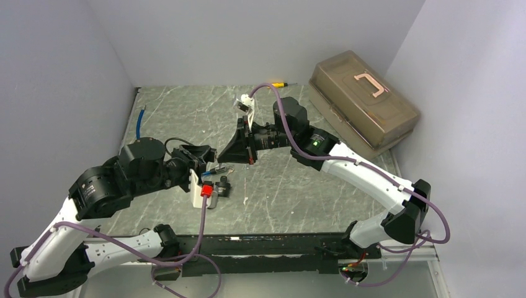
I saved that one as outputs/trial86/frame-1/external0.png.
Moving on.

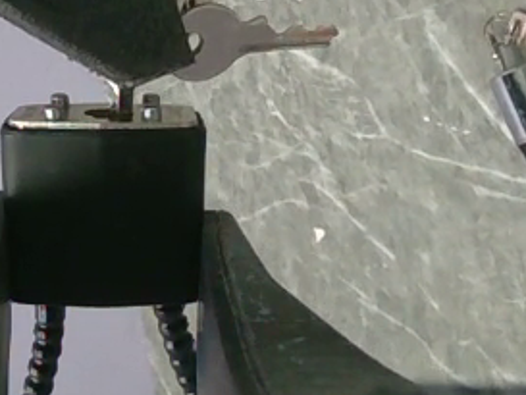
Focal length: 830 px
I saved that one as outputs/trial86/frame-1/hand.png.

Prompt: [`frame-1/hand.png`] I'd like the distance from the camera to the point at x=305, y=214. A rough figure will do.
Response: 641 millimeters

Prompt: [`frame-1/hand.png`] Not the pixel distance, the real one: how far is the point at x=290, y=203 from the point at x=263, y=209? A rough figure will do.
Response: 33 millimeters

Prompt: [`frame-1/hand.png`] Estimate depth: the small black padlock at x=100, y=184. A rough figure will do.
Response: 132 millimeters

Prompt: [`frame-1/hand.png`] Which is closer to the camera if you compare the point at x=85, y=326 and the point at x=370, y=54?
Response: the point at x=370, y=54

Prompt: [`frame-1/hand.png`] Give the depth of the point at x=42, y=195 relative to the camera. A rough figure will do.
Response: 132 millimeters

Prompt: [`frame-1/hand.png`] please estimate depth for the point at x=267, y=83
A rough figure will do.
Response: 641 millimeters

